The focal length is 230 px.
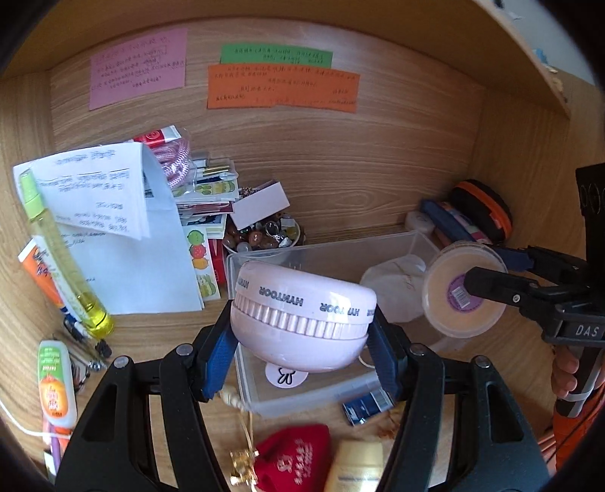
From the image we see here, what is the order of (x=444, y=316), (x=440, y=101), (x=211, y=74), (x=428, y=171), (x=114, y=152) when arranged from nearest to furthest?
(x=114, y=152) → (x=444, y=316) → (x=211, y=74) → (x=440, y=101) → (x=428, y=171)

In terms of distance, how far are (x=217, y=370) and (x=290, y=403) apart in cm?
8.5

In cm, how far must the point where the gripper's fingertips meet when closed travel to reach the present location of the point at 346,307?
6.0

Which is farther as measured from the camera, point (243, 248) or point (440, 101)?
point (440, 101)

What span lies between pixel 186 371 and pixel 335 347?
0.051 metres

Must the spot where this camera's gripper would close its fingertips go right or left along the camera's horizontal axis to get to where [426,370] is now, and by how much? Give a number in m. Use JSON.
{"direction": "right", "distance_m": 0.041}

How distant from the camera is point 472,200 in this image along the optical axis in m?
0.362

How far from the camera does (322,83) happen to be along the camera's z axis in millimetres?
264

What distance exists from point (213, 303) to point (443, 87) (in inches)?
20.50

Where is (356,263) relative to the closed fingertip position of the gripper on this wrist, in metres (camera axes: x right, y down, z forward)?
(0.070, -0.011, 0.167)

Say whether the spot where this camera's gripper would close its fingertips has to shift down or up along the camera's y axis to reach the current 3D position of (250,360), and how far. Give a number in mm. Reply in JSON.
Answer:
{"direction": "down", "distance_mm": 87}

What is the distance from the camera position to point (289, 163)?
12.88 inches

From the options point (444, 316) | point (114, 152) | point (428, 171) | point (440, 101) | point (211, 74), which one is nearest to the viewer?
point (114, 152)

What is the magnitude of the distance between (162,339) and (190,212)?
0.153 metres

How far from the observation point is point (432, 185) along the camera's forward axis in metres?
0.428

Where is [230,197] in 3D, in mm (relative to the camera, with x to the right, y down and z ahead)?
(-72, -47, 221)

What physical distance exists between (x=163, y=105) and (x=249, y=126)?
0.408ft

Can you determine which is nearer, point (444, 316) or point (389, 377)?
point (389, 377)

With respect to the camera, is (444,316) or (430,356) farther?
(444,316)

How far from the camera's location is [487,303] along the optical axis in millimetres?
118

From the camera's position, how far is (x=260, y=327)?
7.3 cm

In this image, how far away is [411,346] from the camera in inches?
2.95

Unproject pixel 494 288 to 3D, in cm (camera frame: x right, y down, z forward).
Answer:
(11.8, 2.7, 10.6)

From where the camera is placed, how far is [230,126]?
0.270m

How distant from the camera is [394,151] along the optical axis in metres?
0.362

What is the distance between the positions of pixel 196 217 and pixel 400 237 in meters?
0.258

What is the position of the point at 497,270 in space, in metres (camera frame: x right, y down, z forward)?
(0.132, 0.017, 0.116)
